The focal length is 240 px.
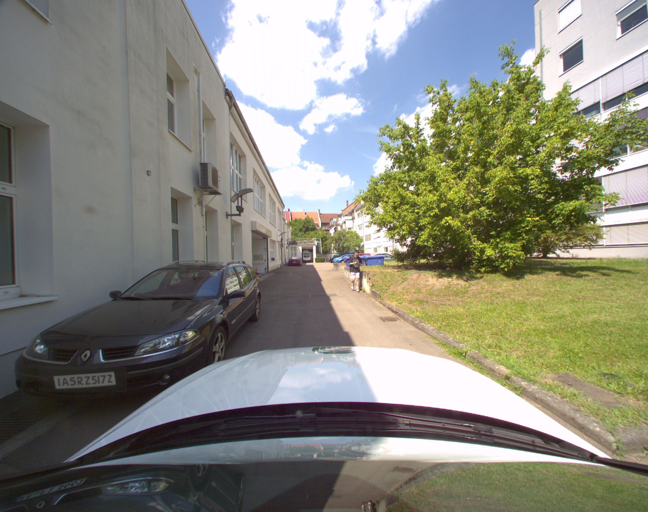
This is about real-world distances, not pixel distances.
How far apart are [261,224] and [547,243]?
18.3 m

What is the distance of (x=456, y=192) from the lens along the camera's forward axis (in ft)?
24.3

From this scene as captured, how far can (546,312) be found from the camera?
5.01 m

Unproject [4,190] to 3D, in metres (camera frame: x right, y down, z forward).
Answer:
(-4.14, -0.81, 3.10)

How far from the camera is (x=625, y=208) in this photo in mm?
14255

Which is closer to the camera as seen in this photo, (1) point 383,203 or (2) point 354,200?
(1) point 383,203

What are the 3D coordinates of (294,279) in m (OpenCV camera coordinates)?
(-2.28, 1.64, 16.30)

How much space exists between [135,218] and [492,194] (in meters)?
9.28

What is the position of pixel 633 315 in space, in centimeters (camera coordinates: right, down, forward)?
(570, 112, 452)

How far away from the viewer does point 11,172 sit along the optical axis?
3333mm

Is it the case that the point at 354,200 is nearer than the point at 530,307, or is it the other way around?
the point at 530,307

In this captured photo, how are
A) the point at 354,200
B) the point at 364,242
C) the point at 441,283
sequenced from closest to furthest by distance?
the point at 441,283, the point at 354,200, the point at 364,242

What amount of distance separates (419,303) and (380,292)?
190cm

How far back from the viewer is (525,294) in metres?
6.14

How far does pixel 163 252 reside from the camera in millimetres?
5633

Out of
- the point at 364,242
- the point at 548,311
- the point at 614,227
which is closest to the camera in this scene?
the point at 548,311

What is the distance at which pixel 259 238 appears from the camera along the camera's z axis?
20.0 meters

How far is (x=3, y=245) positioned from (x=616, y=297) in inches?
441

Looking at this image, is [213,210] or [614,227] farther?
[614,227]

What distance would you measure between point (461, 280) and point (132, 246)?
8875mm

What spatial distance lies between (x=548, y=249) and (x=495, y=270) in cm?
905

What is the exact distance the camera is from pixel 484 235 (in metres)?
9.72

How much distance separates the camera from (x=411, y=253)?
11.1m
